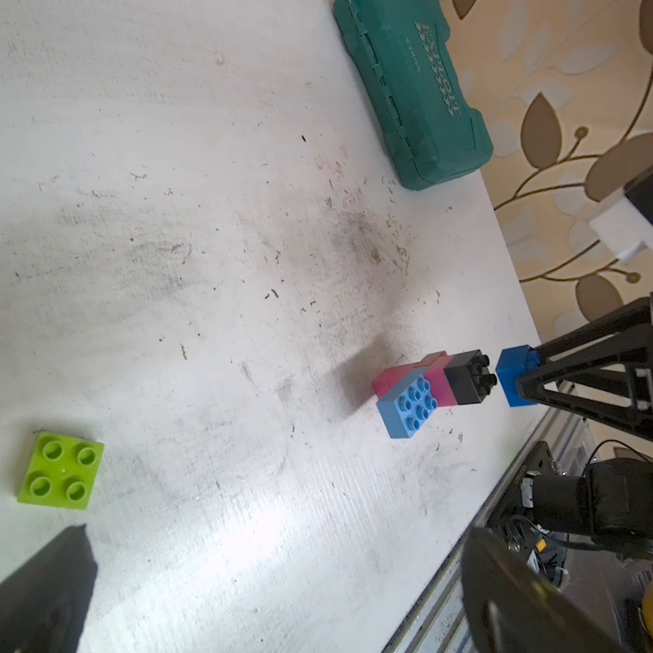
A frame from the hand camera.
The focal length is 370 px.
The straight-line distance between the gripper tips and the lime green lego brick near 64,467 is 14.3 cm.
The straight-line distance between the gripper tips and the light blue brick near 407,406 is 23.4 cm.
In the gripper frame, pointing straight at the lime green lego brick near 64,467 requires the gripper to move down.
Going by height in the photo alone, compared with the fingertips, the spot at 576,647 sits lower.
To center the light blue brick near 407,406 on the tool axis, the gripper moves 10.7 cm right and 9.7 cm down.
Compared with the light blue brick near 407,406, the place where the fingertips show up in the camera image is lower.
